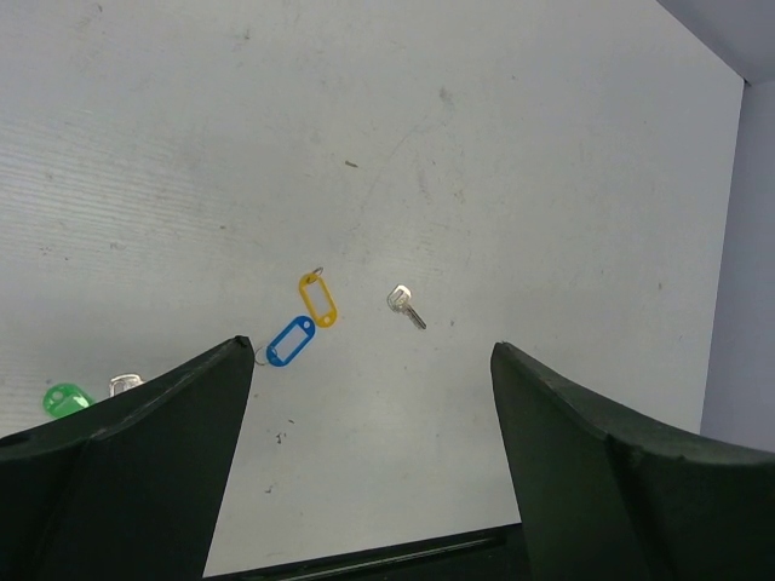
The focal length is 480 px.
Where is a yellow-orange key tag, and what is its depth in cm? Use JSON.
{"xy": [316, 295], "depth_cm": 40.1}
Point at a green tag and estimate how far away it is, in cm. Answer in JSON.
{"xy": [65, 398], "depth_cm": 30.8}
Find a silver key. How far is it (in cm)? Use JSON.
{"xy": [400, 299], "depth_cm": 44.7}
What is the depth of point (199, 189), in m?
0.346
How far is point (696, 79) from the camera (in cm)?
71.5
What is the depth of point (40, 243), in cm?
29.7
